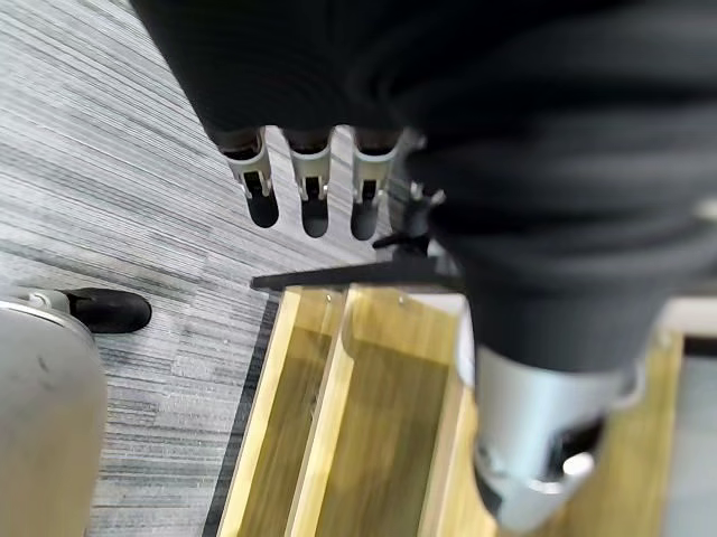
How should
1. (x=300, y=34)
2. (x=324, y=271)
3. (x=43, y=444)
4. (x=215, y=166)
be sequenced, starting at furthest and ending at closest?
(x=215, y=166) → (x=324, y=271) → (x=43, y=444) → (x=300, y=34)

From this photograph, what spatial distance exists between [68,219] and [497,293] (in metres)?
0.621

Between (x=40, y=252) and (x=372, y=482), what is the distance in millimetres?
535

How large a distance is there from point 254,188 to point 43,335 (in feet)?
0.408

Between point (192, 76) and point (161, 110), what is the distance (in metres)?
0.615

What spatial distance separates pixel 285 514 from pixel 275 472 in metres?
0.070

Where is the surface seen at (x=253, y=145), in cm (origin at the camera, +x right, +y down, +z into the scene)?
(-3.9, -4.9, 11.9)

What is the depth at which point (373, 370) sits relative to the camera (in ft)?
1.451

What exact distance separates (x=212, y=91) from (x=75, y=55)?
64.3 centimetres

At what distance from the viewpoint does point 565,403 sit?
0.053m

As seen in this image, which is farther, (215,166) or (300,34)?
(215,166)

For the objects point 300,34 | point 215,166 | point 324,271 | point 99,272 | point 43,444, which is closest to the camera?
point 300,34

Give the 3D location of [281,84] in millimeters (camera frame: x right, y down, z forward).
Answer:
(-16, -39, 66)

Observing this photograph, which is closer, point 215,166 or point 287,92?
point 287,92

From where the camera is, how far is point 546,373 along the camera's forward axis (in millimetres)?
52

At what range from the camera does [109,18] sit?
1.677ft

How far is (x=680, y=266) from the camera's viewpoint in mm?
46

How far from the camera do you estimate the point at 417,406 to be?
486mm

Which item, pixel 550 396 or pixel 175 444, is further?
pixel 175 444

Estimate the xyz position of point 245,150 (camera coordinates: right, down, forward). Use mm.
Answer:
(-42, -49, 121)

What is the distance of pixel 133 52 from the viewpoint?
530mm

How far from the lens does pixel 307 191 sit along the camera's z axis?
0.547ft

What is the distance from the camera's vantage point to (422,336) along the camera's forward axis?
48.9 cm
